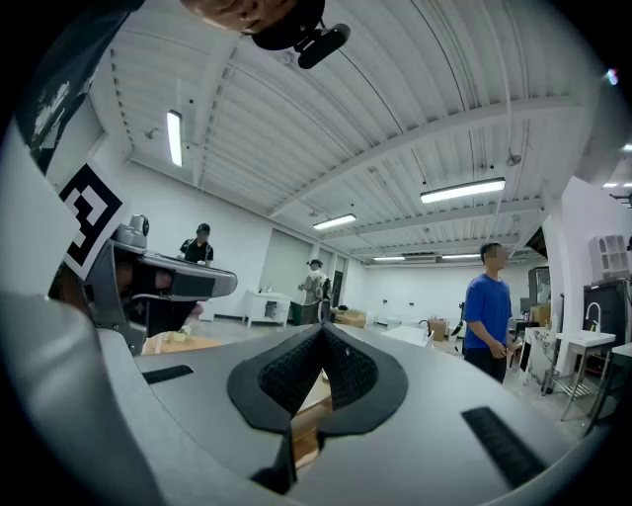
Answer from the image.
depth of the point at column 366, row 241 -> About 452.6 cm
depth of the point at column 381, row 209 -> About 282.7 cm
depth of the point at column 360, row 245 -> About 518.1 cm
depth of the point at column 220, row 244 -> About 296.5 cm
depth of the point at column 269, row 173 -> About 233.2 cm
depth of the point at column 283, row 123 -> About 139.8 cm
